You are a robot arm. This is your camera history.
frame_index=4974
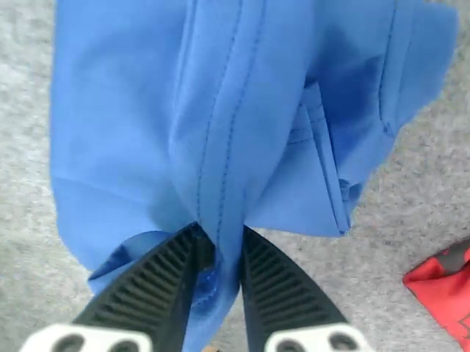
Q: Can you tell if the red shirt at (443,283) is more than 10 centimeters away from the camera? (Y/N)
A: Y
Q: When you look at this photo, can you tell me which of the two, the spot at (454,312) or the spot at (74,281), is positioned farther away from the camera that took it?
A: It would be the spot at (74,281).
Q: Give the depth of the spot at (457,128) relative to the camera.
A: Roughly 17.9 centimeters from the viewpoint.
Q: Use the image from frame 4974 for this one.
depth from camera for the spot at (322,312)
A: Maybe 8.5 centimeters.
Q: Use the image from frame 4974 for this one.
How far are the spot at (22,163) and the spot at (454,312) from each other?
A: About 27.9 centimeters.
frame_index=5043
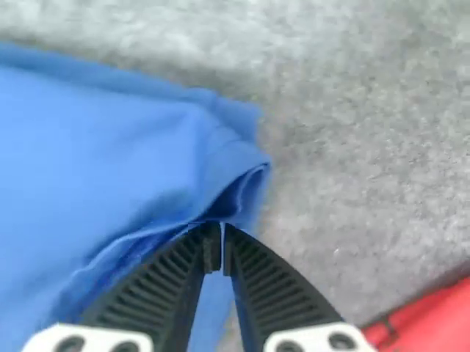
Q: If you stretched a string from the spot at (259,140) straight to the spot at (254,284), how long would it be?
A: 7.3 centimeters
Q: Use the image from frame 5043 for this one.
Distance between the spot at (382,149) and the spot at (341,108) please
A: The distance is about 2.8 centimeters.
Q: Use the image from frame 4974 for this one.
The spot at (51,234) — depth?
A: It's 22.1 centimeters away.
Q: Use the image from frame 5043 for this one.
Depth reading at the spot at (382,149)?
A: Around 15.6 centimeters.
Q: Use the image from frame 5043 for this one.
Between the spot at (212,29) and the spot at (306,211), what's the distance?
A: That's roughly 9.4 centimeters.
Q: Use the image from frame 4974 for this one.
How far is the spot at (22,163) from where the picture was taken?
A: I'd estimate 19.9 centimeters.
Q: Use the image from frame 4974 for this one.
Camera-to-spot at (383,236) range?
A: 21.4 centimeters or so.
